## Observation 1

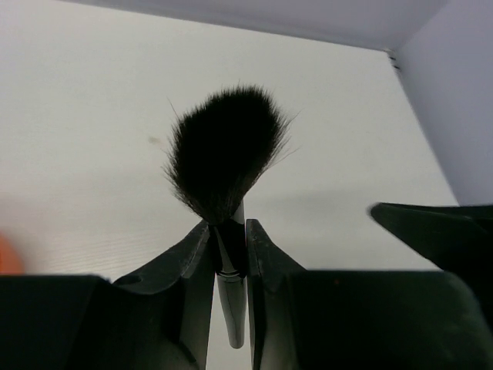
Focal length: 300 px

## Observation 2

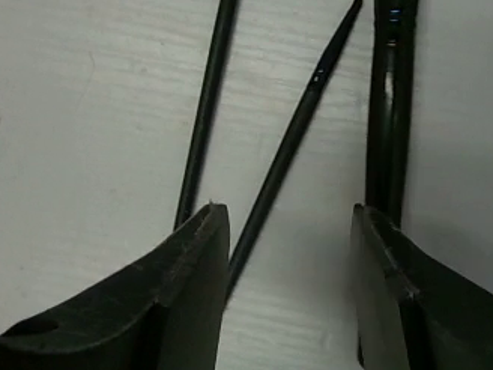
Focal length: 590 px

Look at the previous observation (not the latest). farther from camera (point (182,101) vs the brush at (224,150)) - point (182,101)
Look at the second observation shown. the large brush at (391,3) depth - 7.3 in
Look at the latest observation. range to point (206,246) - 4.5 in
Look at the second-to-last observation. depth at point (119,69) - 18.4 in
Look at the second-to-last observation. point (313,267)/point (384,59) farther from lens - point (384,59)
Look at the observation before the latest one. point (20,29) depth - 16.9 in
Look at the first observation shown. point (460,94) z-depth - 25.9 in
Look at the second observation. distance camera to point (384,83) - 7.3 in
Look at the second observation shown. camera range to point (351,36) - 7.7 in
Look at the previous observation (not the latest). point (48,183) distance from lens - 14.5 in
